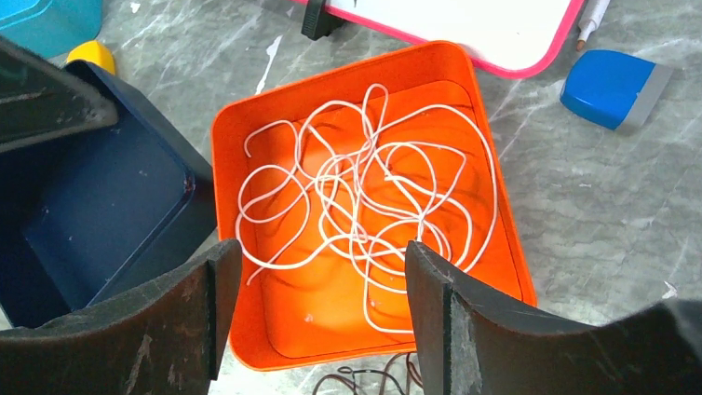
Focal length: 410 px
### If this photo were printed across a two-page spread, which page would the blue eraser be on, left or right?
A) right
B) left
A

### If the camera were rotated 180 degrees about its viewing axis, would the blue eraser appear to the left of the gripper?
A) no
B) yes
B

